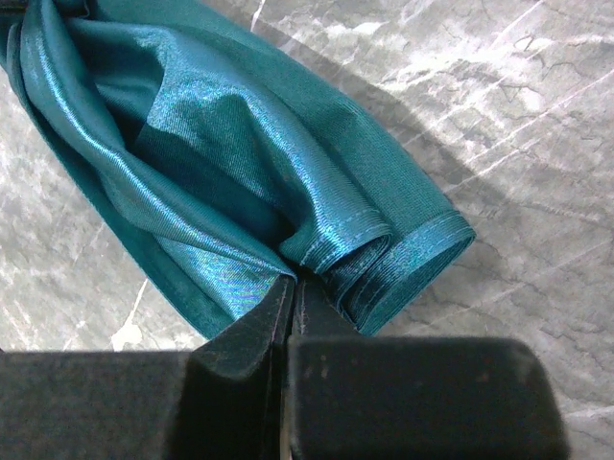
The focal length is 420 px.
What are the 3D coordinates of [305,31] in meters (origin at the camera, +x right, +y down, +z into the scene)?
(0.000, -0.067, 0.140)

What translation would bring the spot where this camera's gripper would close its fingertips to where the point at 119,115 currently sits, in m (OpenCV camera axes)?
(-0.069, -0.061, 0.009)

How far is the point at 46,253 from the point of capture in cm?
25.4

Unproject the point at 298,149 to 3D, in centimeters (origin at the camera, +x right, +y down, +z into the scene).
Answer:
(-0.2, -2.4, 12.3)

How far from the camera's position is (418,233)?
11.6cm

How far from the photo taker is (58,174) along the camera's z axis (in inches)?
9.14

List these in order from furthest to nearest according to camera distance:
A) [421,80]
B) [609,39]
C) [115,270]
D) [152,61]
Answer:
[115,270]
[152,61]
[421,80]
[609,39]

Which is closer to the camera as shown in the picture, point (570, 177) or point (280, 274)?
point (570, 177)

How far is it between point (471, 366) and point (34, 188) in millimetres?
279

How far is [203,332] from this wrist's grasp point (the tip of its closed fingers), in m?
0.051

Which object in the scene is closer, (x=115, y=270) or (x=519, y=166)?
(x=519, y=166)

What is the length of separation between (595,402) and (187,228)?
5.17 inches

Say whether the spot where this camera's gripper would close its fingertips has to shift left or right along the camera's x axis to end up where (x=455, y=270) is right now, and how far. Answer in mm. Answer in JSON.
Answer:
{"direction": "right", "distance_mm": 48}

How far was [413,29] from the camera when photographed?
12.2 centimetres

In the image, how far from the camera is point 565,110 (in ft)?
0.348

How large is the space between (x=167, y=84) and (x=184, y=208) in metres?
0.042

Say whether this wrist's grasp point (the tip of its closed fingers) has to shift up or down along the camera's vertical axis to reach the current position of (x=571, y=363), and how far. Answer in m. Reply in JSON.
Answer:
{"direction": "down", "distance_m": 0.020}

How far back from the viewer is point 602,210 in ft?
0.347

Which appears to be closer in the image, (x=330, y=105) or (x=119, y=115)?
(x=330, y=105)

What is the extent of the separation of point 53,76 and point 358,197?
11.7cm

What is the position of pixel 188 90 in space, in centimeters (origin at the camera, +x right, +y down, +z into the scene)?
(-3.8, -4.5, 13.4)

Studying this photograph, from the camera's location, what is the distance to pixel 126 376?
3.3cm

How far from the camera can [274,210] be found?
5.55 inches

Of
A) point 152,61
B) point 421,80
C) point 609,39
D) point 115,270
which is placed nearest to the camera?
point 609,39

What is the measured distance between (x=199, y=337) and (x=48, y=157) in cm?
13.7

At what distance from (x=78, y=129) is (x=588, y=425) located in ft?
0.605

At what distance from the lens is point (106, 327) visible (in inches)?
9.20
